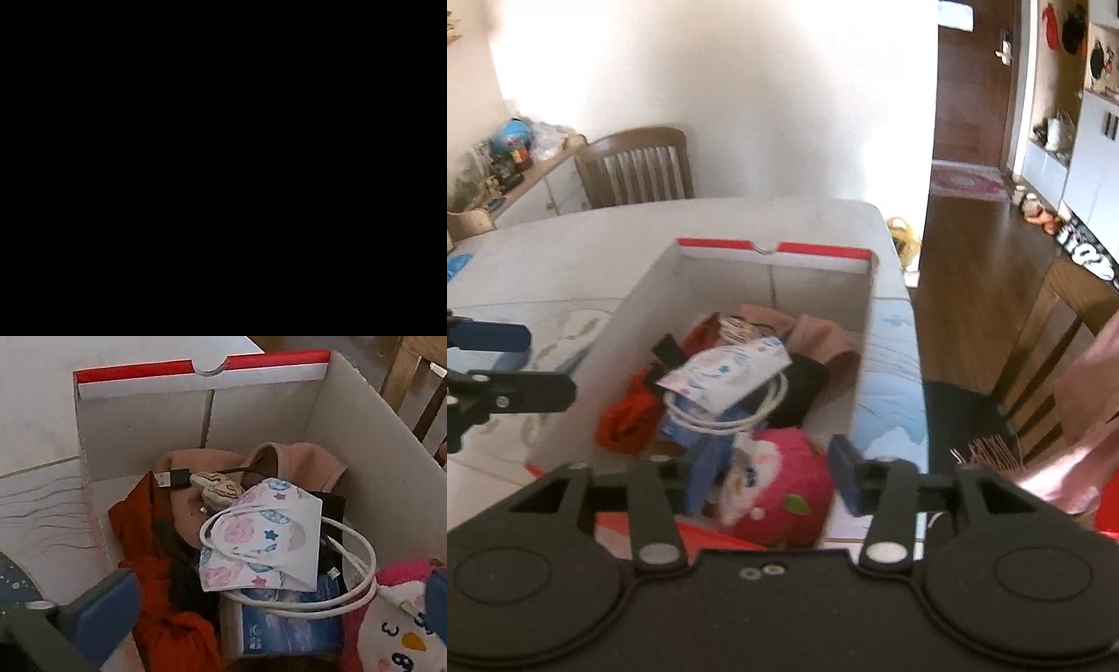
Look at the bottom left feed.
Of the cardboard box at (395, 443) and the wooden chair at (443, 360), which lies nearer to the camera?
It's the cardboard box.
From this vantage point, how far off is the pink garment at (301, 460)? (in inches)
Somewhere near 15.5 inches.
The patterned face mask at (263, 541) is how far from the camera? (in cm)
Roughly 30.2 centimeters from the viewpoint.
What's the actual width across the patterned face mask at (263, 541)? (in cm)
7.6 centimeters, roughly.
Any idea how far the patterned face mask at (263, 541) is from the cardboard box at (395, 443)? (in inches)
About 4.9 inches apart.
